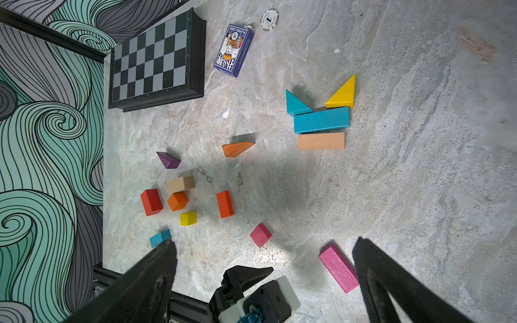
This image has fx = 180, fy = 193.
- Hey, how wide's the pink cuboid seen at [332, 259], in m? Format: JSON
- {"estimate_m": 0.031}
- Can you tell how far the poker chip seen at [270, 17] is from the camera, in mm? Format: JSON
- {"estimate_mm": 371}
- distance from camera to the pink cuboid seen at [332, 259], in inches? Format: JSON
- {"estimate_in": 11.2}
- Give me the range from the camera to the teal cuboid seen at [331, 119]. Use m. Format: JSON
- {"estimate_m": 0.295}
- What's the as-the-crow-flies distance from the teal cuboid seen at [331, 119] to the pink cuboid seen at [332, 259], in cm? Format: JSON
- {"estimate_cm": 20.7}
